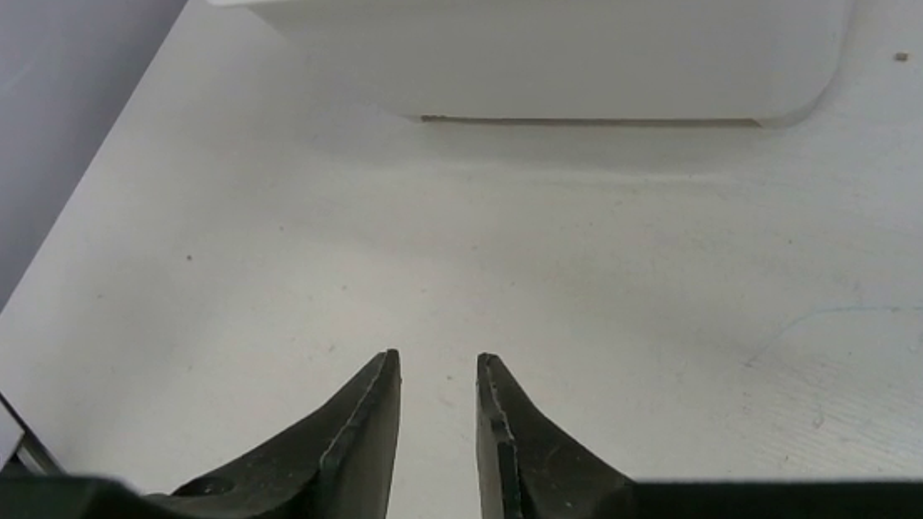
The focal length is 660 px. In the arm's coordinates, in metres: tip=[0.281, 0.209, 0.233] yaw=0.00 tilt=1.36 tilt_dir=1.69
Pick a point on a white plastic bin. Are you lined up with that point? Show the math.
White plastic bin: at (710, 14)
Going straight down, the gripper lands at: (660, 496)
Error right in the image ≈ 0.069 m
Error up in the image ≈ 0.168 m
Image right, in the arm's axes = (cos(yaw), sin(yaw)) = (cos(0.00), sin(0.00)) = (1.000, 0.000)
Image up, in the arm's axes = (-sin(yaw), cos(yaw)) = (0.000, 1.000)
Move = error right * image right + error up * image up = 0.069 * (1.000, 0.000) + 0.168 * (0.000, 1.000) = (0.069, 0.168) m
Target = tip + move = (0.281, 0.209) + (0.069, 0.168) = (0.350, 0.377) m
Length of the move = sqrt(0.069^2 + 0.168^2) = 0.182 m
Lined up (within 0.02 m)? 0.182 >= 0.02, so no
